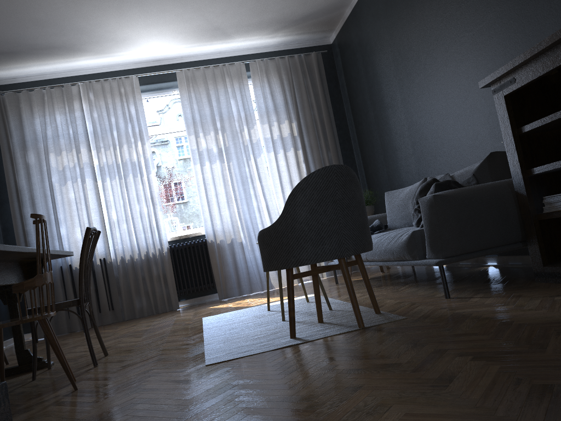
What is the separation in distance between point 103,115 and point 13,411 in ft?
13.7

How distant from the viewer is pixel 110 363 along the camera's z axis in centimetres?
283

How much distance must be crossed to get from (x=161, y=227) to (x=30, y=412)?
12.1 ft

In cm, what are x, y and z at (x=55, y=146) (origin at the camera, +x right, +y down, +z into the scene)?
(-254, -81, 549)

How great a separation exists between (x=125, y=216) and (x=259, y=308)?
232 centimetres

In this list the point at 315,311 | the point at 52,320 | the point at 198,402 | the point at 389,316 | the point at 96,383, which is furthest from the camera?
the point at 52,320

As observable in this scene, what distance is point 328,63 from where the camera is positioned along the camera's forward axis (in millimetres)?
6327

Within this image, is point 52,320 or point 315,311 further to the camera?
point 52,320

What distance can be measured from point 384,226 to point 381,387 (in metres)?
2.90

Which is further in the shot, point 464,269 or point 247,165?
point 247,165

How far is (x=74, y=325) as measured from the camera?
5347 millimetres

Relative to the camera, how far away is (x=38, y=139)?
5507 millimetres

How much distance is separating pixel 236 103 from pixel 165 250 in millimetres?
1944

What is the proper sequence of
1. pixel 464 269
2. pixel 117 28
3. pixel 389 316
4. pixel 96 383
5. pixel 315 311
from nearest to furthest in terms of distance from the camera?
pixel 96 383, pixel 389 316, pixel 315 311, pixel 464 269, pixel 117 28

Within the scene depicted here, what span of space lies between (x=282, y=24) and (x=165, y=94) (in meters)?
1.70

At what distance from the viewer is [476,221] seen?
270cm

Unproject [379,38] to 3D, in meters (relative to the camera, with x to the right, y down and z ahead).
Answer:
(1.02, -1.83, 4.96)

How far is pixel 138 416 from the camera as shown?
1.64m

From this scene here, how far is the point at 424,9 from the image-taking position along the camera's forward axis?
13.3ft

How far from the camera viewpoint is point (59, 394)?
2241 millimetres

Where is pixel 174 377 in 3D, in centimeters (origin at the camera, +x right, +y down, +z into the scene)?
(-46, 69, 211)

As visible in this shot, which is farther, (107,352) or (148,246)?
(148,246)

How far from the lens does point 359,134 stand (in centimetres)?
600
